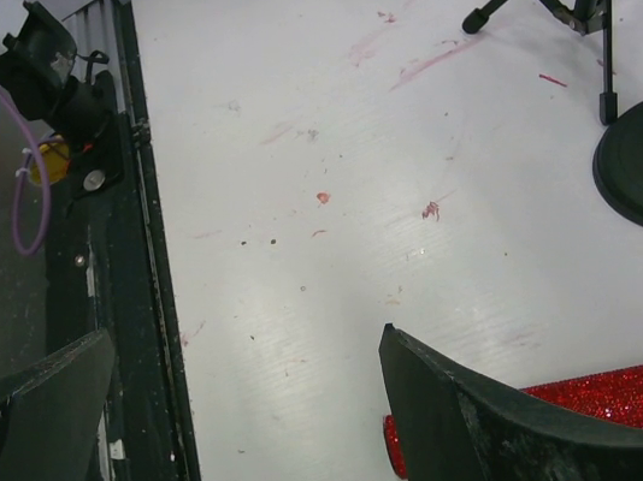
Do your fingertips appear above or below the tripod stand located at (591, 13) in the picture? below
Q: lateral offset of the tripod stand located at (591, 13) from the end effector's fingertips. right 25.9 centimetres
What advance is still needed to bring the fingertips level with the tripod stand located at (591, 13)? around 30.4 centimetres
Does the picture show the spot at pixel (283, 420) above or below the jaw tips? below
